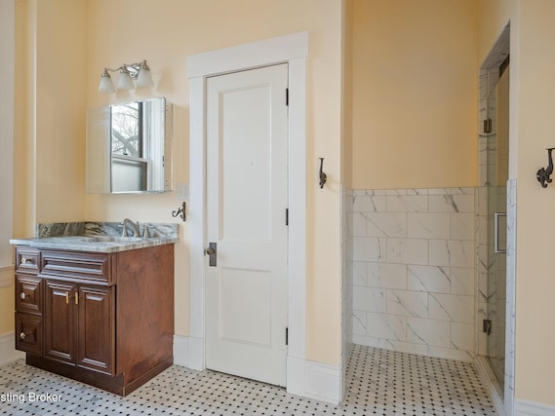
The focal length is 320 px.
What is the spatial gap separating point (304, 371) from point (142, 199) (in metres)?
1.72

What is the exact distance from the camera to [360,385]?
215 cm

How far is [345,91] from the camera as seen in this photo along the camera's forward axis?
2217 millimetres

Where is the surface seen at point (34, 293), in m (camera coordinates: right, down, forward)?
(-1.71, 0.60, 2.20)

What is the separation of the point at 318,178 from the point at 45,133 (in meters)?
2.22

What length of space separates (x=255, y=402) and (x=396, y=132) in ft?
7.39

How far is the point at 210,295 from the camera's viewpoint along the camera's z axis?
7.53 feet

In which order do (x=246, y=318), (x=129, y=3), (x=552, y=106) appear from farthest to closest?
(x=129, y=3), (x=246, y=318), (x=552, y=106)

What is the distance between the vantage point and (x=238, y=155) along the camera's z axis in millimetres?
2219

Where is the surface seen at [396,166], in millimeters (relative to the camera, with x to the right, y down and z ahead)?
(983, -348, 2727)

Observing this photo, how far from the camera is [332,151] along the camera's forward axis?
6.51ft

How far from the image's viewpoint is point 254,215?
2181 mm

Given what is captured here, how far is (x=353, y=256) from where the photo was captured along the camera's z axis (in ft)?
9.35

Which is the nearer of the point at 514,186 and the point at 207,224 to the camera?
the point at 514,186

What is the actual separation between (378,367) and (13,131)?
10.8 ft

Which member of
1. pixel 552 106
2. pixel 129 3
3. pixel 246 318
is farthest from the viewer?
pixel 129 3

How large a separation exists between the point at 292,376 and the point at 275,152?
1.43m

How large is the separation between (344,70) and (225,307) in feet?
5.87

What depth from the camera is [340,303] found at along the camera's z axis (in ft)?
6.48

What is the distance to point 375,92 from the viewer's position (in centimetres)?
276

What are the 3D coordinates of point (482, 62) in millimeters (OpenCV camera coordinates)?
(1463, -1042, 2380)

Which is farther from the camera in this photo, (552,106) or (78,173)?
(78,173)

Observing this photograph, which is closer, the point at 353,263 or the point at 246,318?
the point at 246,318
